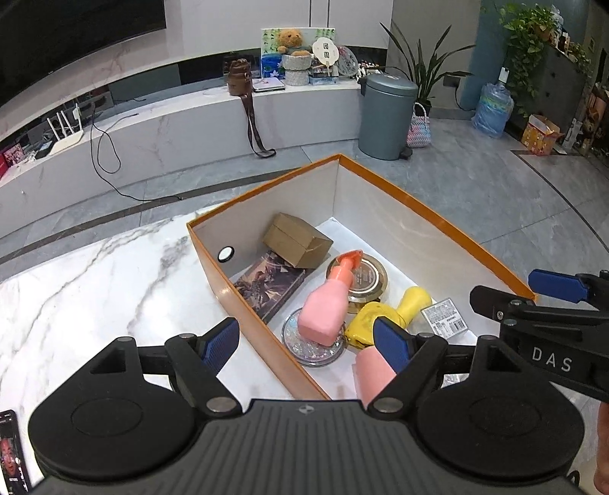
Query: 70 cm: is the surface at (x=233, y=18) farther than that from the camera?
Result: Yes
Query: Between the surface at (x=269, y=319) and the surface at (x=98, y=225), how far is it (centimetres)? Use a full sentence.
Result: The real-world distance between the surface at (x=98, y=225) and the surface at (x=269, y=319) is approximately 114.4 cm.
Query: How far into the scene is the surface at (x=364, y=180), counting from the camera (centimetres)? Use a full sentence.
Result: The surface at (x=364, y=180) is at a depth of 34.2 cm.
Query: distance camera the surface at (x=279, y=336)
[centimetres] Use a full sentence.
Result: In camera coordinates, the surface at (x=279, y=336) has a depth of 30.4 cm.
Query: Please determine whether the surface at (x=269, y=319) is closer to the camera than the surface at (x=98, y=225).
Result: Yes
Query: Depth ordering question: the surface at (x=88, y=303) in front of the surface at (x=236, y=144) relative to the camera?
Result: Yes
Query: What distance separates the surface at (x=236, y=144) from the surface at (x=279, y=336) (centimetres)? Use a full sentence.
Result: The distance separating the surface at (x=236, y=144) and the surface at (x=279, y=336) is roughly 116.9 cm.
